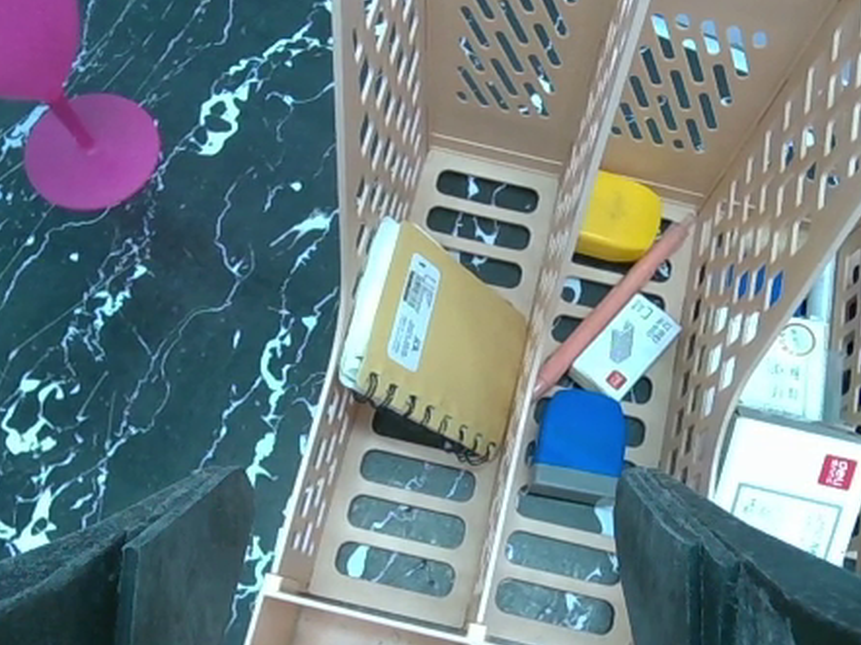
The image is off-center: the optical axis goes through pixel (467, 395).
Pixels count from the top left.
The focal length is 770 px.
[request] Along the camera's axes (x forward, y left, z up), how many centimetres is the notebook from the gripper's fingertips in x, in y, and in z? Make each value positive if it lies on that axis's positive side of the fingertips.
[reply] (19.7, 0.7, 4.1)
